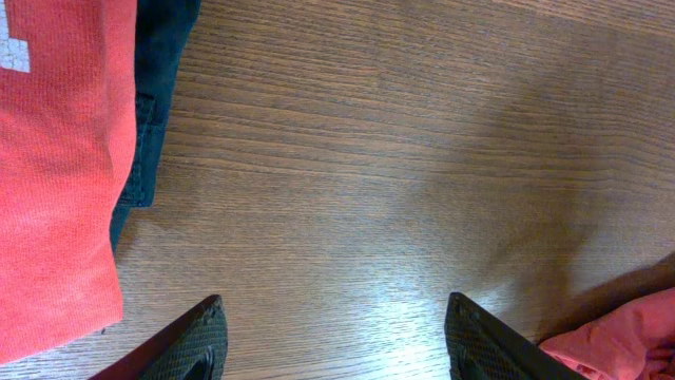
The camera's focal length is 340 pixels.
Find the real distance, not the image one, between the surface at (405, 97) and the surface at (214, 318). Use a full sentence. -> Going straight from the surface at (405, 97) to the surface at (214, 318) covers 15.6 centimeters.
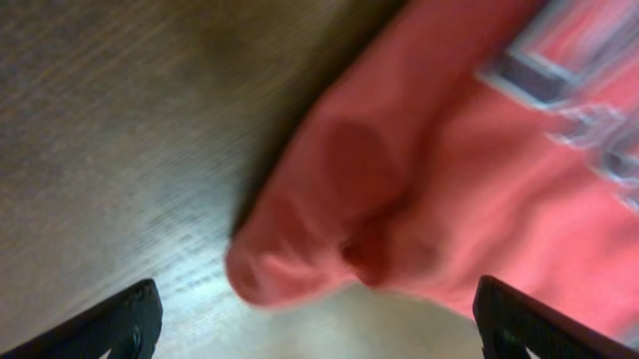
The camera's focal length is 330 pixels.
Find the real distance, not the image one, between the surface at (219, 17) and the surface at (180, 245). Use a full sentence. -> Going straight from the surface at (219, 17) to the surface at (180, 245) covers 9.6 centimeters.
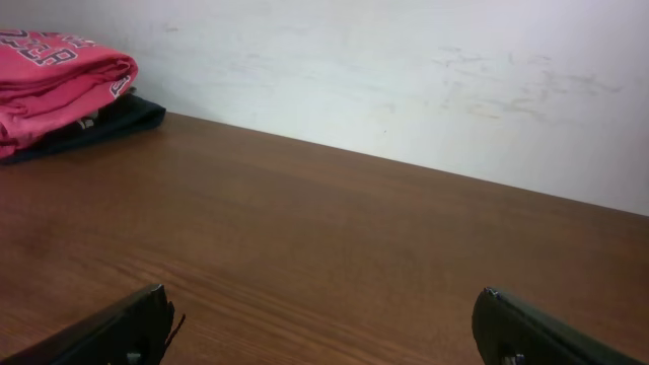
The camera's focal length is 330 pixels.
Find the real distance, not the image one, between the surface at (365, 71) and the surface at (68, 148). Use a full sentence. -> Going straight from the surface at (365, 71) to the surface at (68, 148) covers 50.1 centimeters.
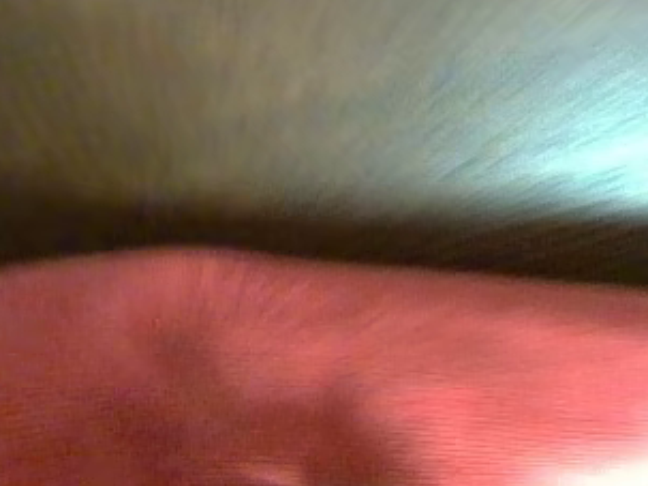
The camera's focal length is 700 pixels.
Find the real distance, not the image one, between the surface at (86, 125) and the surface at (1, 454). Use a full sentence. -> Going straight from the surface at (86, 125) to the surface at (1, 454) covers 4.8 centimeters.
